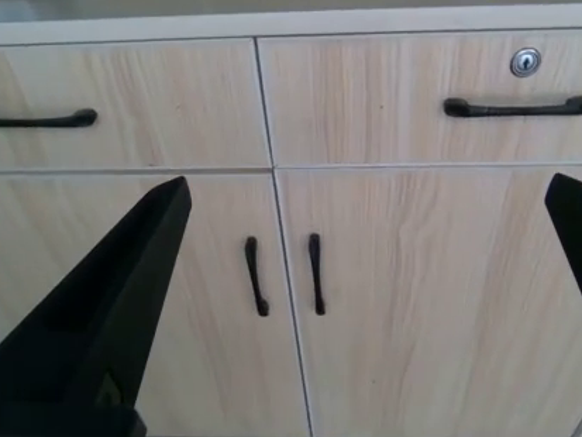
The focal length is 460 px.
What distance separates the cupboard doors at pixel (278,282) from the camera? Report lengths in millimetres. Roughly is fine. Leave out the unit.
527
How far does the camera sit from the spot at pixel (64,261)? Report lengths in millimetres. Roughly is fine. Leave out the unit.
530
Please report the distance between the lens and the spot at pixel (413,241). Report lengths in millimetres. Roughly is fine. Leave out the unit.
469
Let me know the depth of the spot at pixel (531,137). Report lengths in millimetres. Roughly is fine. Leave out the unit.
371
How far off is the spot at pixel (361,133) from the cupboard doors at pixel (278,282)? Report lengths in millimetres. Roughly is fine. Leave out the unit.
218
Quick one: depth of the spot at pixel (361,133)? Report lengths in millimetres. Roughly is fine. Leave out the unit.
379
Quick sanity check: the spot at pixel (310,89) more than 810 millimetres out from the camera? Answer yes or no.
no
